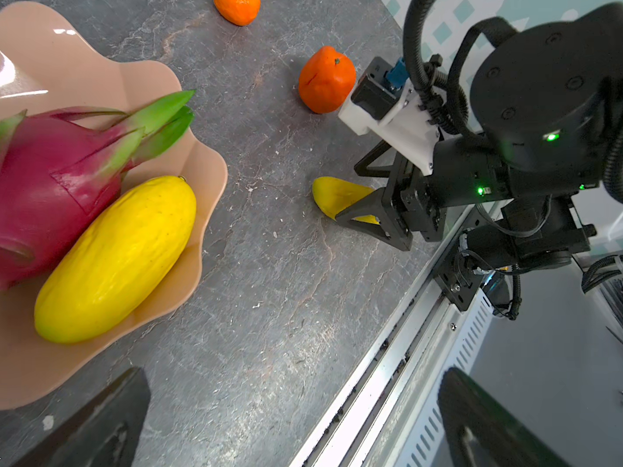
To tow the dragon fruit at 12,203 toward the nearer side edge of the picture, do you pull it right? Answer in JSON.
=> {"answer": "no"}
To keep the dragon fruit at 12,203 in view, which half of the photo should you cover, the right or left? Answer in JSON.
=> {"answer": "right"}
